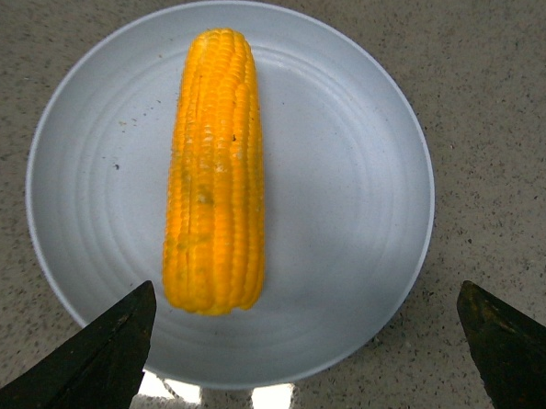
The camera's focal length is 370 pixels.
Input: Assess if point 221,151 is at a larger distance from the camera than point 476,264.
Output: No
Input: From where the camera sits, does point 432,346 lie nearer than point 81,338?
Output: No
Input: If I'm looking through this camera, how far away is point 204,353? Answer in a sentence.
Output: I'd estimate 18.4 cm.
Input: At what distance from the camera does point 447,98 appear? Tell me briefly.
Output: Depth: 26.6 cm.
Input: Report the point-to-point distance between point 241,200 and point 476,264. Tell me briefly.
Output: approx 16.5 cm
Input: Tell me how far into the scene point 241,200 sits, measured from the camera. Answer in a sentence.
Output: It's roughly 17.5 cm from the lens.
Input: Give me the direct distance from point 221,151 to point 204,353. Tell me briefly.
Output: About 10.2 cm apart.
